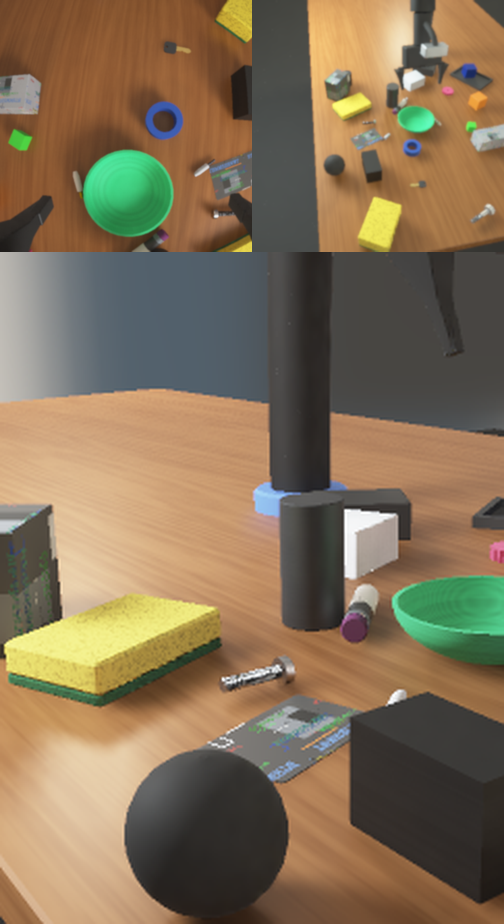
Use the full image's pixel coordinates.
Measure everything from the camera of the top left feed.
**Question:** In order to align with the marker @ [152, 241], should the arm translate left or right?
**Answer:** right

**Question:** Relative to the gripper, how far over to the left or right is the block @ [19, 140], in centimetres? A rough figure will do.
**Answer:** 17cm left

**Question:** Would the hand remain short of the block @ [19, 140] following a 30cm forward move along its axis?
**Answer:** no

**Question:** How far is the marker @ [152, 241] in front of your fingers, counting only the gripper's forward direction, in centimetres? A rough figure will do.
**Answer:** 12cm

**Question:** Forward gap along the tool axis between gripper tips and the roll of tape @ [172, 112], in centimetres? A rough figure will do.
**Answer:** 18cm

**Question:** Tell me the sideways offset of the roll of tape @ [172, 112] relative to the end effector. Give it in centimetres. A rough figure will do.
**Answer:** 4cm right

